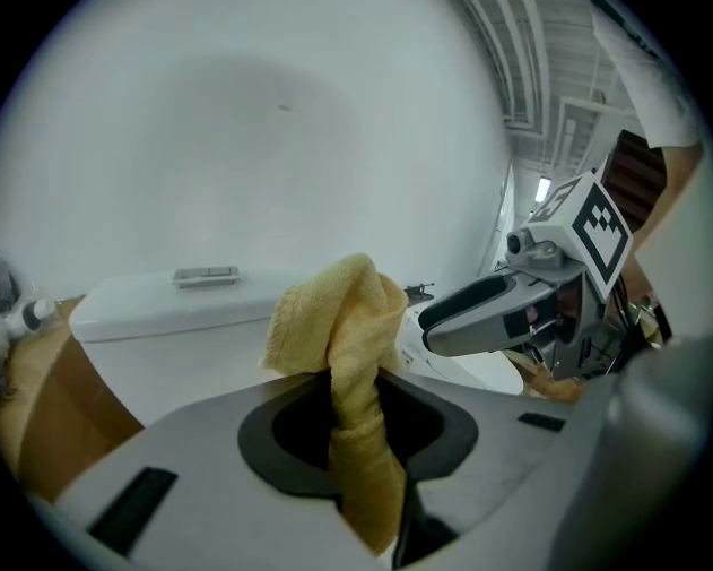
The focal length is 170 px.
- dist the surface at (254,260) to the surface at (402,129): 630 mm
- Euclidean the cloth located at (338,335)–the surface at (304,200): 393 mm
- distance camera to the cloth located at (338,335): 96 mm
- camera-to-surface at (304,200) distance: 385 mm
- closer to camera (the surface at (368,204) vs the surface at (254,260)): The surface at (254,260)
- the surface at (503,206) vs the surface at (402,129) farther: The surface at (503,206)
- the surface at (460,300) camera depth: 173 mm
